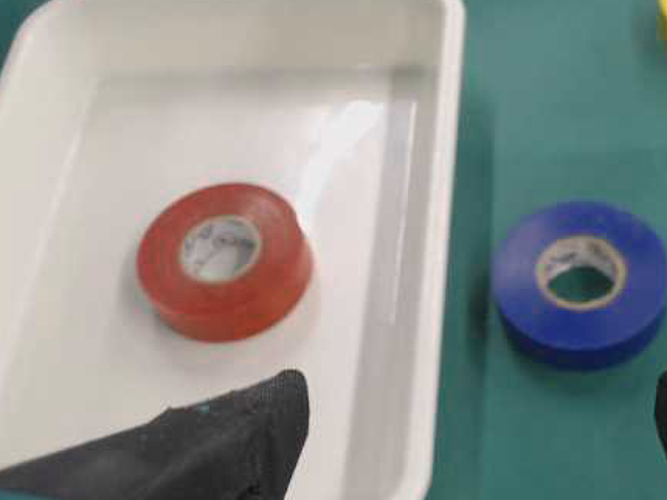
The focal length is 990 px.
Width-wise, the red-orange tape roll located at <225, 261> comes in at 70 millimeters.
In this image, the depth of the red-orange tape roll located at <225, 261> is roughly 447 millimeters.
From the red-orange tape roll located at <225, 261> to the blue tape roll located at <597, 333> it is 173 millimeters.
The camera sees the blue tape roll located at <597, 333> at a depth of 398 millimeters.
